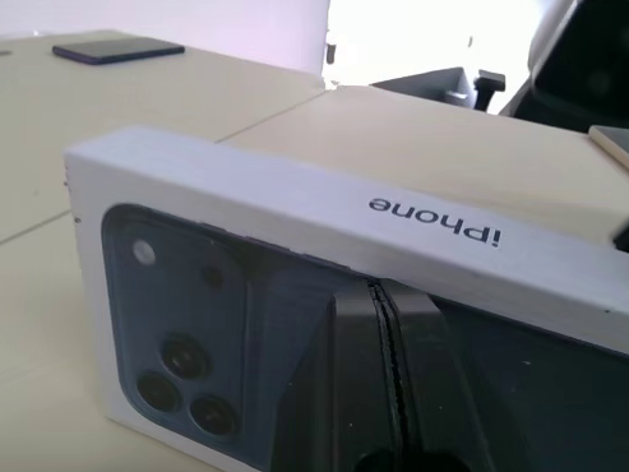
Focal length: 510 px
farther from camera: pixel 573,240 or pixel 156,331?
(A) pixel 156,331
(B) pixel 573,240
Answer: (A) pixel 156,331
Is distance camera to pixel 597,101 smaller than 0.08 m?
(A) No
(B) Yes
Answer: (A) No
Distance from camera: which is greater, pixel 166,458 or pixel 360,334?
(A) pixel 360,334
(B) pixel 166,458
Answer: (B) pixel 166,458
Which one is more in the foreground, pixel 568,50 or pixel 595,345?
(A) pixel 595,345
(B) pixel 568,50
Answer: (A) pixel 595,345
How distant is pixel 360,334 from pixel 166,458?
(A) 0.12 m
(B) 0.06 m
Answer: (A) 0.12 m
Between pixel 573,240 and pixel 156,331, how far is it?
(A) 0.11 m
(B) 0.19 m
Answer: (A) 0.11 m
